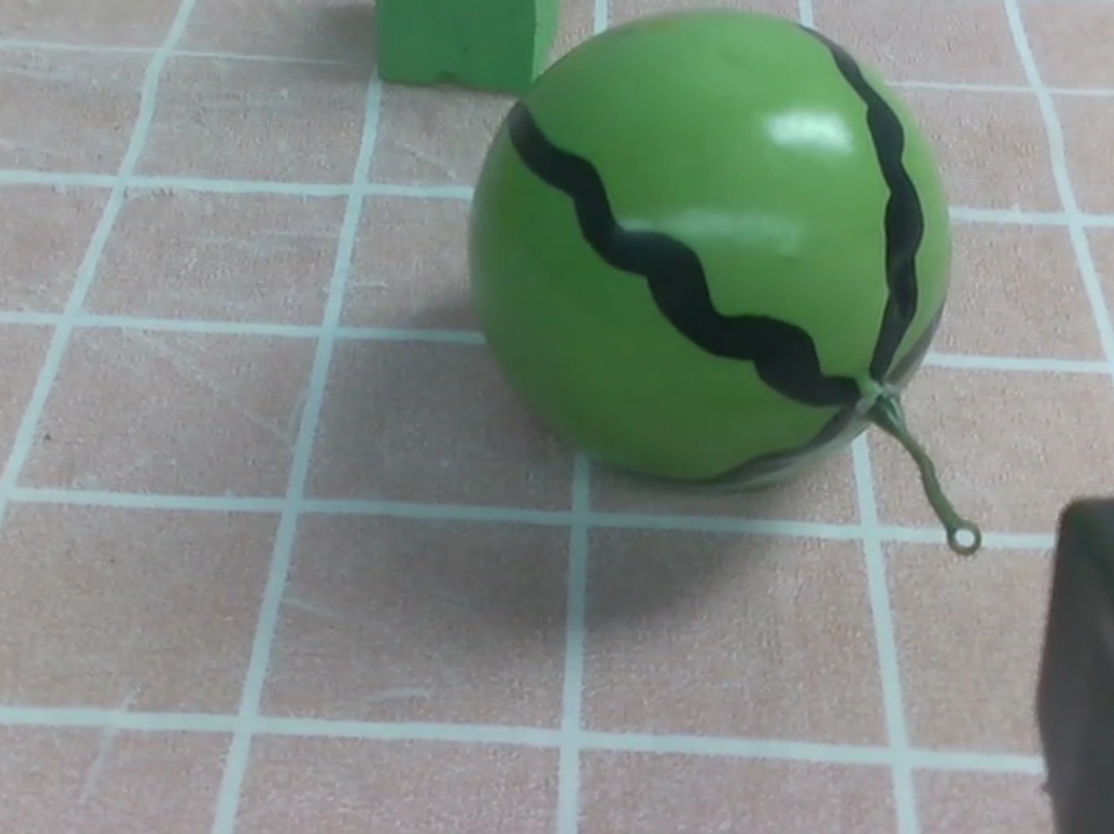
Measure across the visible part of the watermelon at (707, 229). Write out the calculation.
Real size ≈ 7.3 cm
Edges: (686, 13), (733, 485)
Apparent size = √((733 - 686)² + (485 - 13)²) = 474 px
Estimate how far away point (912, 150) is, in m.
0.238
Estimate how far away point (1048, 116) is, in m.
0.349
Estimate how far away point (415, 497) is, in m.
0.274
